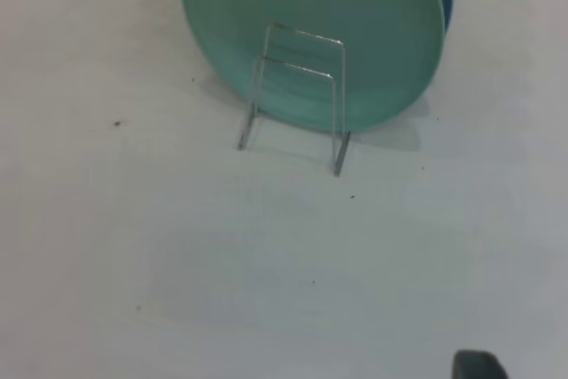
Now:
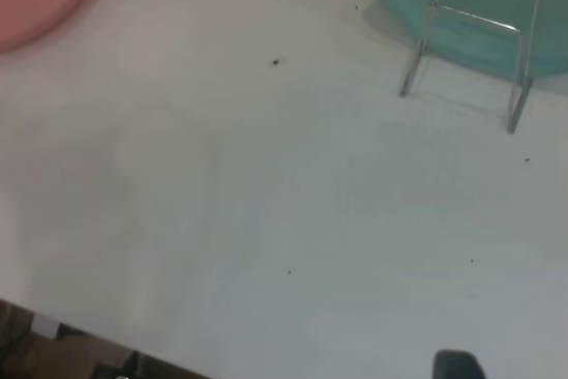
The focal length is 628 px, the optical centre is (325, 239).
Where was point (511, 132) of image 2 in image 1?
[337, 175]
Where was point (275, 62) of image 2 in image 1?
[116, 123]
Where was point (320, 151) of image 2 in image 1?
[165, 199]
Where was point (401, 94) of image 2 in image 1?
[238, 148]
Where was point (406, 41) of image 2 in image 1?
[239, 106]
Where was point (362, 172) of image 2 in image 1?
[208, 214]
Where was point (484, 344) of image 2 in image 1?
[332, 355]
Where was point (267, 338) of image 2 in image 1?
[118, 375]
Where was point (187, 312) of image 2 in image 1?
[29, 359]
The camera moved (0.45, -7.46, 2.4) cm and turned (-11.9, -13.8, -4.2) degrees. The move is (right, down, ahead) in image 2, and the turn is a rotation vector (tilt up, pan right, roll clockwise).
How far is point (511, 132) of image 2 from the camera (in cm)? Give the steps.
In image 1: (337, 175)
Lens distortion: small
Without the rotation = (337, 175) rotated by (11.9, 13.8, 4.2) degrees = (507, 40)
Disparity in y = 40 - 132 = -92 px
Pixels from centre = 40 - 239 = -199 px
Depth = (focal length * move down - pixels from centre * move ahead) / disparity = (628 * (-7.46) - (-199) * 2.4) / (-92) = (-4684.88 - (-477.6)) / (-92) = -4207.28 / (-92) = 45.7 cm
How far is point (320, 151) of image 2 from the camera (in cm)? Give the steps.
In image 1: (165, 199)
Lens distortion: small
Without the rotation = (165, 199) rotated by (11.9, 13.8, 4.2) degrees = (325, 61)
Disparity in y = 61 - 151 = -90 px
Pixels from centre = 61 - 239 = -178 px
Depth = (focal length * move down - pixels from centre * move ahead) / disparity = (628 * (-7.46) - (-178) * 2.4) / (-90) = (-4684.88 - (-427.2)) / (-90) = -4257.68 / (-90) = 47.3 cm
